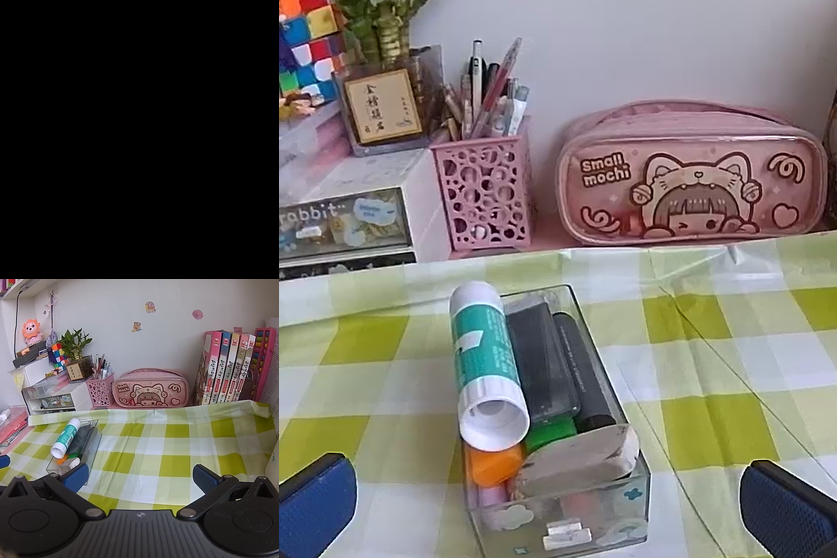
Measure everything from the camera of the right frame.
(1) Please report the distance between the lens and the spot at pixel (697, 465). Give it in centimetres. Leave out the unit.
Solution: 28.1
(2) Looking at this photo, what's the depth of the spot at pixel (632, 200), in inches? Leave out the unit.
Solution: 18.6
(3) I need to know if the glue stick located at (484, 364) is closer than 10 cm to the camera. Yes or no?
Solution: no
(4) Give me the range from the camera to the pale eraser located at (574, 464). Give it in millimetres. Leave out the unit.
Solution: 226
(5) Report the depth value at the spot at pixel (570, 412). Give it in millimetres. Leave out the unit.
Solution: 265
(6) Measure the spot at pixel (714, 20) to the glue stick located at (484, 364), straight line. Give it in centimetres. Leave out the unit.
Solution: 39.3
